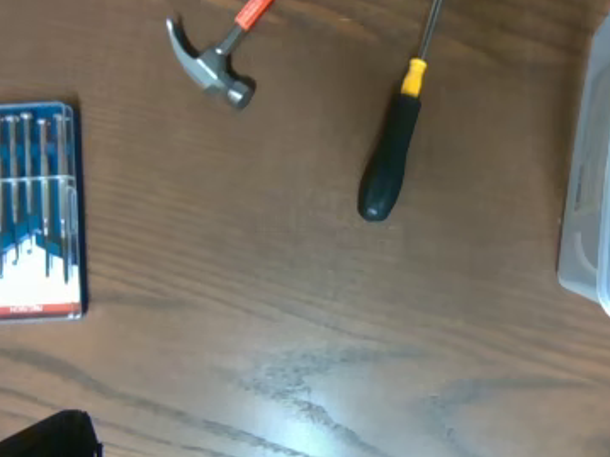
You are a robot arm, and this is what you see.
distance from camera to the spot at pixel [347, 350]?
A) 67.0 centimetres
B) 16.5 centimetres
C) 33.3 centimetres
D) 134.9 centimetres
C

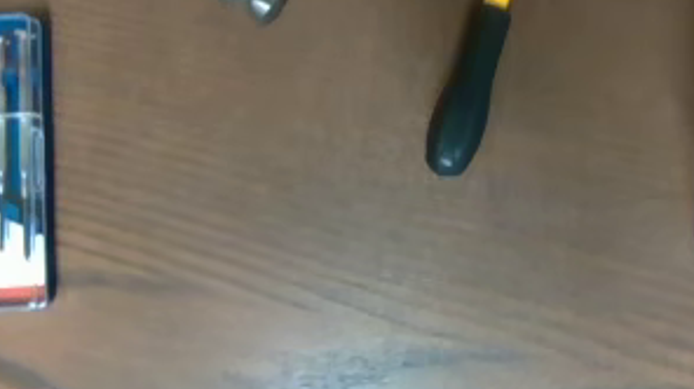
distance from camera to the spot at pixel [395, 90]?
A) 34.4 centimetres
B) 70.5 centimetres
A

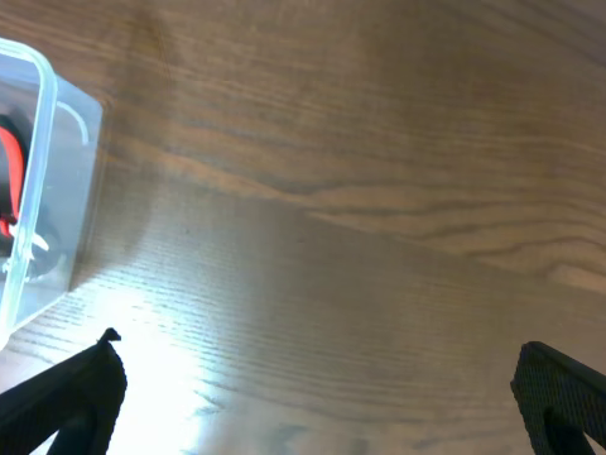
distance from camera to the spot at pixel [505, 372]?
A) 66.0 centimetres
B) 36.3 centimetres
B

